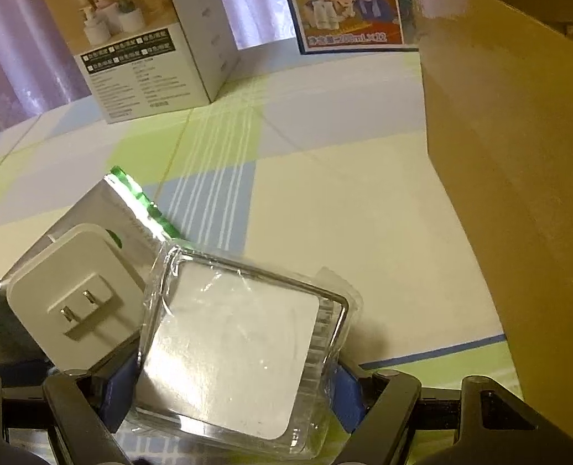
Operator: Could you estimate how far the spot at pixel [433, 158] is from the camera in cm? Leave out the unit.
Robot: 24.7
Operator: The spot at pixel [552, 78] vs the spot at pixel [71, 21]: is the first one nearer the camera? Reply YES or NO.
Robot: YES
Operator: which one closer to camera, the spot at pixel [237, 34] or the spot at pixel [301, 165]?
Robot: spot at pixel [301, 165]
